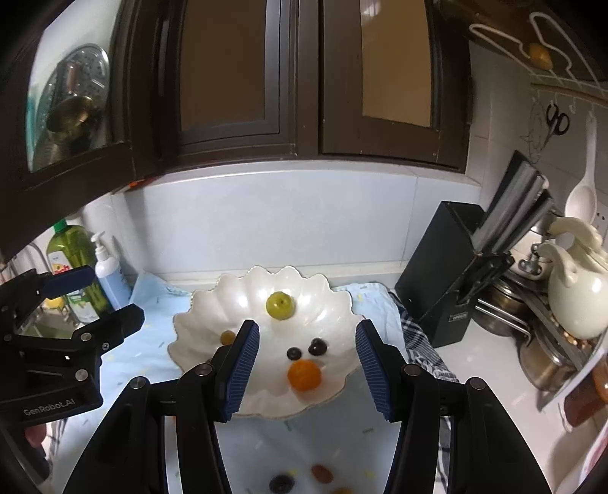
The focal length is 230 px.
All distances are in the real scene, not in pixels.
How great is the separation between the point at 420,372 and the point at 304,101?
435 millimetres

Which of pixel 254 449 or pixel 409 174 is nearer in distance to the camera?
pixel 254 449

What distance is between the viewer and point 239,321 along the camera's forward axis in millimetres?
395

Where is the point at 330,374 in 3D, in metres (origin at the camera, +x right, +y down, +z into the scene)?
(0.031, 0.152, 0.290)

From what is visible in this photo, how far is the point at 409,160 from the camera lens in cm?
42.5

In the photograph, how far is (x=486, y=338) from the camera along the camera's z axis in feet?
1.148

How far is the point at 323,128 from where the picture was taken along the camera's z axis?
1.248ft

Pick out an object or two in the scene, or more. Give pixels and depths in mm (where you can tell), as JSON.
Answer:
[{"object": "small yellow-brown fruit", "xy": [228, 336]}, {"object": "light-blue cloth", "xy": [125, 365], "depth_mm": 286}]

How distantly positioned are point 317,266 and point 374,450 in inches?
13.47

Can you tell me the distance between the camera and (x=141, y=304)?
407 millimetres

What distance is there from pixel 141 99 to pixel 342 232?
45.9 cm

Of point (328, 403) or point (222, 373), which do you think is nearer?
point (222, 373)

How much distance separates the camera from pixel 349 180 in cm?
37.6

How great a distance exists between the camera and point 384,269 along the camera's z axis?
0.473m

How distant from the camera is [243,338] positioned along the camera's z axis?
100mm

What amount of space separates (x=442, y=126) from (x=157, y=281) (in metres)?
0.695

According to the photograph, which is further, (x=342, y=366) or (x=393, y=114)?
(x=393, y=114)

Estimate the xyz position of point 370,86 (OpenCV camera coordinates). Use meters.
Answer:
(0.121, -0.338, 0.346)
